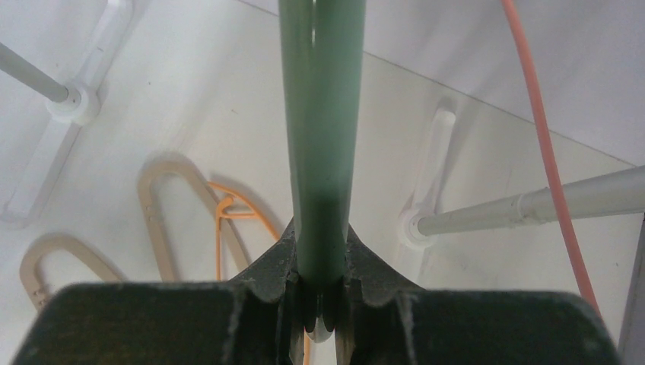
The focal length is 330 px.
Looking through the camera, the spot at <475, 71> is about 47.3 cm away.
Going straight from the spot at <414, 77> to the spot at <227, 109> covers 30.0 cm.
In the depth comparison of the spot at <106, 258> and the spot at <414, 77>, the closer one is the spot at <106, 258>.
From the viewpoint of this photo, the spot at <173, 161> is 47.4 cm away.
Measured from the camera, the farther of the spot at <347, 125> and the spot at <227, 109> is the spot at <227, 109>.
